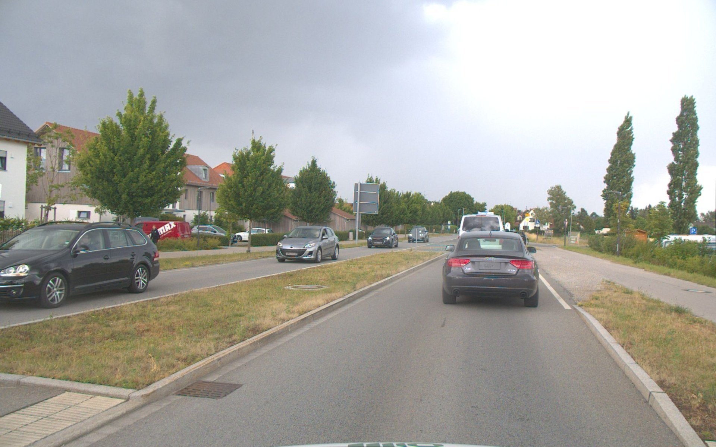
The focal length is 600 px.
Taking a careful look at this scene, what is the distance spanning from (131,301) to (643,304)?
983 centimetres

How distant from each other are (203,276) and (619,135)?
6656 cm

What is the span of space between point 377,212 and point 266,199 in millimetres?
23728

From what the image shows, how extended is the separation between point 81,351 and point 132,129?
1975 centimetres

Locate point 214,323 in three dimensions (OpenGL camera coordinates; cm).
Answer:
(-214, -142, -862)

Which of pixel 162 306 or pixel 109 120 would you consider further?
pixel 109 120

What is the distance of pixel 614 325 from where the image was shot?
8.69 m

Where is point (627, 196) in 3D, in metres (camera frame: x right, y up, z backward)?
(31.51, 2.65, -72.03)

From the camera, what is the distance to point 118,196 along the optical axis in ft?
80.3

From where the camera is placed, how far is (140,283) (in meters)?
12.9

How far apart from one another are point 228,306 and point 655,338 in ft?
22.0

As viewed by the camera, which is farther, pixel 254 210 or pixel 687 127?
pixel 687 127

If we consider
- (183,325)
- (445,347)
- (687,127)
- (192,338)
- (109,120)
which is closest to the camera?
(192,338)

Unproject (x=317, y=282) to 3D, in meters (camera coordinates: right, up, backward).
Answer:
(-1.20, -1.52, -15.44)

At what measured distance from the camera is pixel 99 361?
6.00m

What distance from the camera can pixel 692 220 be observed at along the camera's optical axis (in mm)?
71185

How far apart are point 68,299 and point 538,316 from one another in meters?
8.31

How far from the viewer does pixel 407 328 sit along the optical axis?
8.92m

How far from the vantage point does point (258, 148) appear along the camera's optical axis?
37691mm

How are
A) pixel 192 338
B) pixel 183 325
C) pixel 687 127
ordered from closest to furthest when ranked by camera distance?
1. pixel 192 338
2. pixel 183 325
3. pixel 687 127

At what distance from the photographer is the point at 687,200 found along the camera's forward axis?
69.7 m

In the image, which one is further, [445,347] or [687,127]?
[687,127]

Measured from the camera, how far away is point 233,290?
42.8 ft
